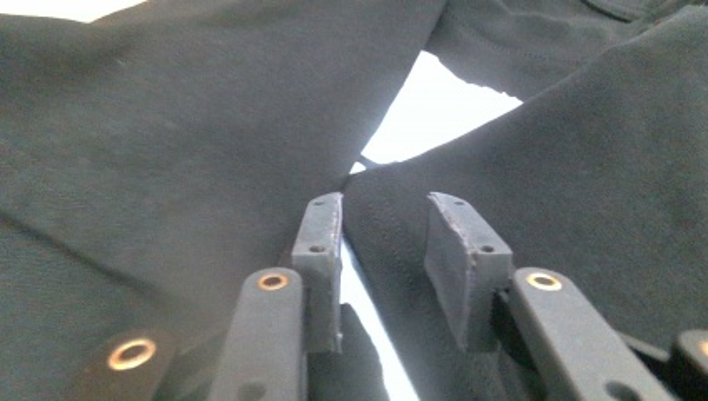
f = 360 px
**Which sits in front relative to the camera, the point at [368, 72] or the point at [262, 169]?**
The point at [262, 169].

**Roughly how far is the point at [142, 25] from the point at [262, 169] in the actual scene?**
8.0 centimetres.

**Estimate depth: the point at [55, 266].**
8.8 centimetres.

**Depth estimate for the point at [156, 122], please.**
10.9 centimetres.

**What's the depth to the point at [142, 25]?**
13.4 centimetres.

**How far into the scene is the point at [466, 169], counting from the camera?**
11.5 centimetres.

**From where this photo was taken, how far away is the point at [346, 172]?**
11.2 centimetres.

